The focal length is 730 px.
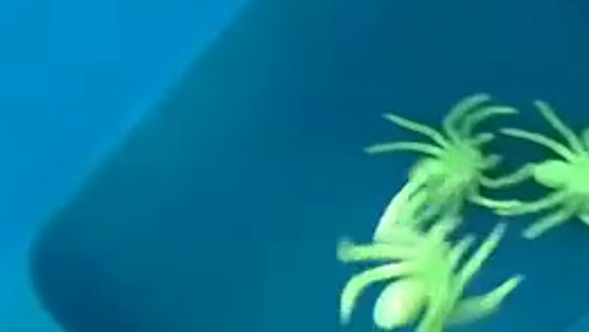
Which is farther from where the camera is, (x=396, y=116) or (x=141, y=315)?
(x=141, y=315)

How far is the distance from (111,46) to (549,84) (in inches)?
3.61

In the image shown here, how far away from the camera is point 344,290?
0.174m

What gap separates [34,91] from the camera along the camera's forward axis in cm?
14.8

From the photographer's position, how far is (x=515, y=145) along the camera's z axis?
159 millimetres

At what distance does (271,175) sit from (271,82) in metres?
0.022

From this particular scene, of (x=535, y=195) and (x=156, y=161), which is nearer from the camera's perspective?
(x=535, y=195)

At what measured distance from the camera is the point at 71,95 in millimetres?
159

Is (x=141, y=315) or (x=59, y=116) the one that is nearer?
(x=59, y=116)

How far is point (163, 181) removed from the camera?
0.608 ft

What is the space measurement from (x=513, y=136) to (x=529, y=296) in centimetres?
3.7

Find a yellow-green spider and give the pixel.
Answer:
(414,278)

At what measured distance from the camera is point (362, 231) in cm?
17.2

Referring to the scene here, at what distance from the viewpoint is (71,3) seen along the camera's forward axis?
0.135 m

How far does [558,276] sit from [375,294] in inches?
1.68

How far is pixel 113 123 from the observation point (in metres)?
0.179

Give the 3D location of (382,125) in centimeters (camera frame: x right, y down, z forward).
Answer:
(2.0, -0.9, 16.9)

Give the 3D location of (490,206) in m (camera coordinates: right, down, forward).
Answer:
(0.044, 0.009, 0.161)
